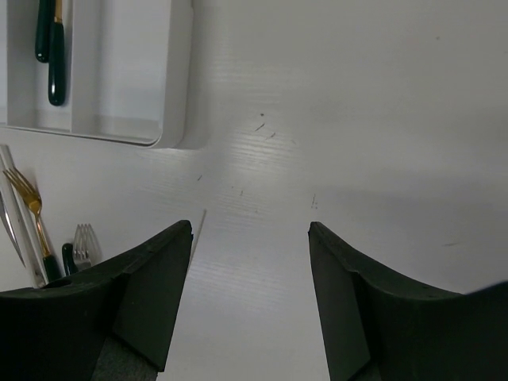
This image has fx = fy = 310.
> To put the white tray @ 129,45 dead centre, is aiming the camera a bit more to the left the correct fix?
Yes.
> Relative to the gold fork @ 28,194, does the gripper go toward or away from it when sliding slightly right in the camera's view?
Away from.
